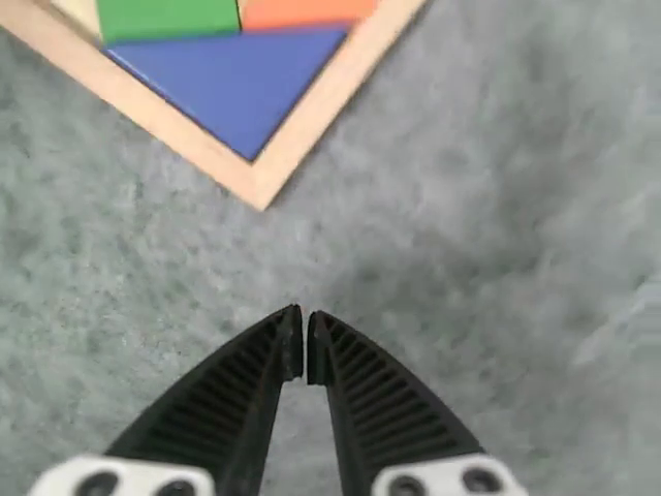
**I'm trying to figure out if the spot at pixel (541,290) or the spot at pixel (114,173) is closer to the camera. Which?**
spot at pixel (114,173)

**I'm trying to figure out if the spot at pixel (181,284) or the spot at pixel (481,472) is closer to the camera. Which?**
spot at pixel (481,472)

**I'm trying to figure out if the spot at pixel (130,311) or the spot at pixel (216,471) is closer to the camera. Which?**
spot at pixel (216,471)

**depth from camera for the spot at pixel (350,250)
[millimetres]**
156

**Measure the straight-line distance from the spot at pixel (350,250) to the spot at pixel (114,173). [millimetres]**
77

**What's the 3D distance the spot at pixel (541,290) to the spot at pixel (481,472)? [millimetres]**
109

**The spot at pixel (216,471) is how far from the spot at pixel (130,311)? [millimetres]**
83

